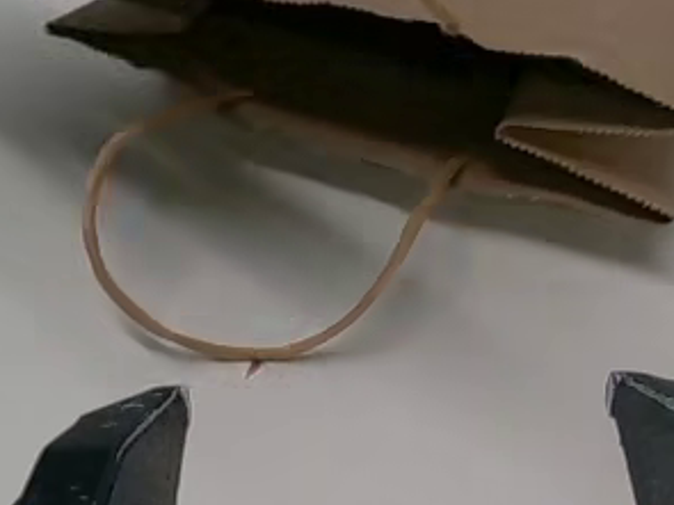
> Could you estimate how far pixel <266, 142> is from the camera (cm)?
29.9
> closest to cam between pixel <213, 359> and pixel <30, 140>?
pixel <213, 359>
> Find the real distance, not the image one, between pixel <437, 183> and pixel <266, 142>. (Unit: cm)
5.9
